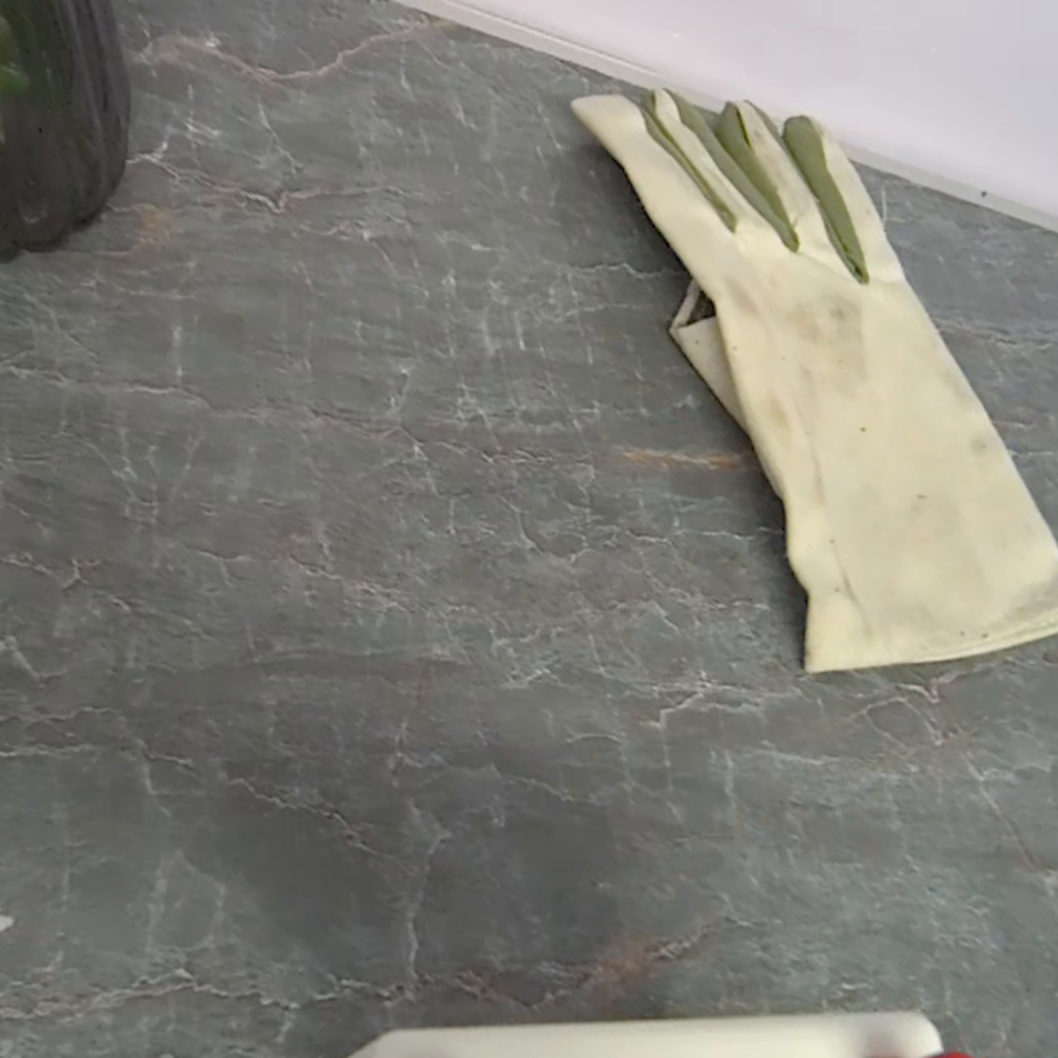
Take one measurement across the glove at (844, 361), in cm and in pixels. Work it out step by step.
Actual span ≈ 24.1 cm
Endpoints: (738, 105), (966, 655)
Apparent span = √((966 - 738)² + (655 - 105)²) = 595 px
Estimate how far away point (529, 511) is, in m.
0.358
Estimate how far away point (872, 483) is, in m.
0.391
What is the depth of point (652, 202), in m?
0.396
